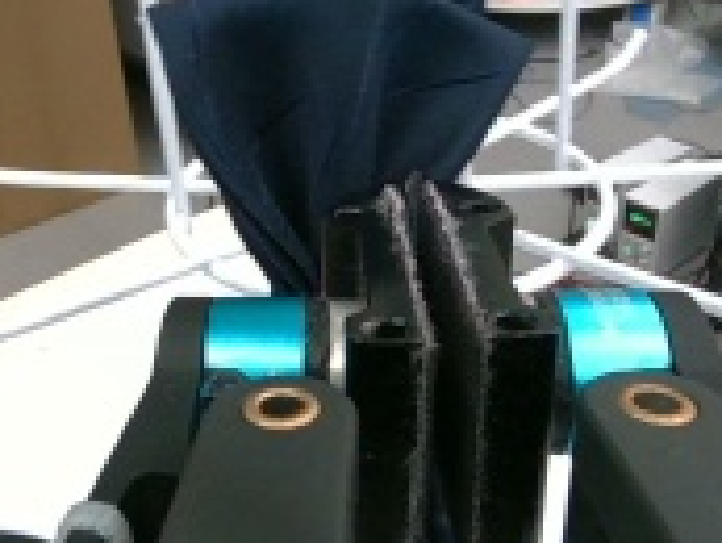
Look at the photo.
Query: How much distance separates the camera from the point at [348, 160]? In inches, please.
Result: 4.4 inches
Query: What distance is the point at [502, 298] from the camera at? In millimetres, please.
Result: 85 millimetres
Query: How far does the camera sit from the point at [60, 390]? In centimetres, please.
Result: 47.5 centimetres
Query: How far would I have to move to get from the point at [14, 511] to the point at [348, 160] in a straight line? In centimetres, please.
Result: 35.3 centimetres
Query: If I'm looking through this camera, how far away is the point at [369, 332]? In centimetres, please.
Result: 8.3 centimetres
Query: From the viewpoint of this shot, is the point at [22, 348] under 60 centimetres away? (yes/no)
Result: Yes
